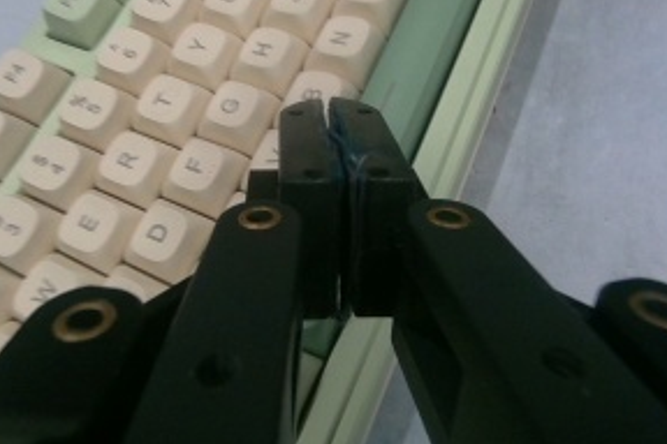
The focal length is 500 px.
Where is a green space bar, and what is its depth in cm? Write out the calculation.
Position in the image: (427, 26)
Opposite edges: (394, 29), (454, 57)
Apparent size = √((454 - 394)² + (57 - 29)²) = 66 px
Actual size ≈ 1.8 cm
Distance from the camera = focal length · actual size / apparent size = 500 · 1.8 / 66 = 13.6 cm
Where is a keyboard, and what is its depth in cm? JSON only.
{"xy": [158, 49], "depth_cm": 14.3}
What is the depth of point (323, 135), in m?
0.097
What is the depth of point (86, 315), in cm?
6.4
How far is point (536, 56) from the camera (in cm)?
15.2
